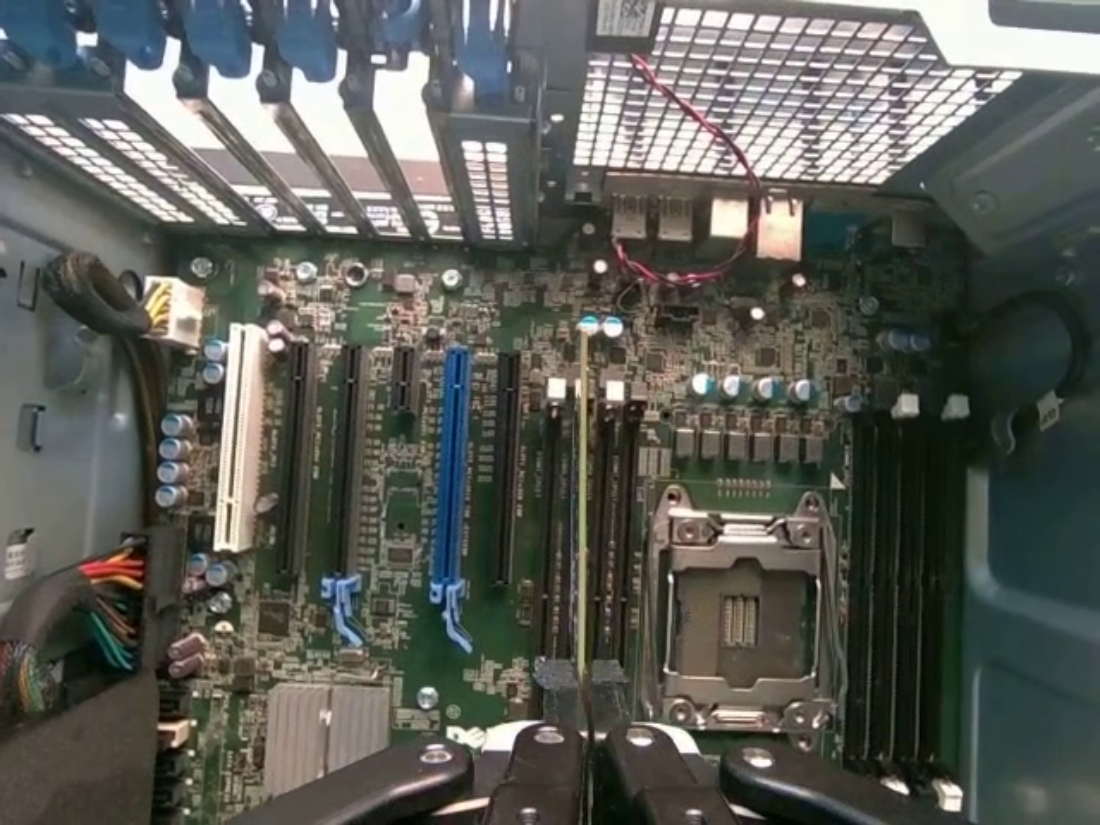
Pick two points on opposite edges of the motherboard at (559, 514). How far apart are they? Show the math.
Actual span ≈ 26.5 cm
Opposite edges: (187, 532), (851, 500)
Apparent span = √((851 − 187)² + (532 − 500)²) = 665 px
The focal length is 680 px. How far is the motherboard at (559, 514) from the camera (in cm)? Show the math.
Distance = focal length × actual span ÷ apparent span = 680 × 26.5 ÷ 665 = 27.1 cm
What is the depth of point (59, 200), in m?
0.214
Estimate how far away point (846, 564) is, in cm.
27.2
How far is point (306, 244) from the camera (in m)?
0.274
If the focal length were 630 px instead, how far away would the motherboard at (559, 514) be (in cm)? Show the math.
Distance = focal length × actual span ÷ apparent span = 630 × 26.5 ÷ 665 = 25.1 cm
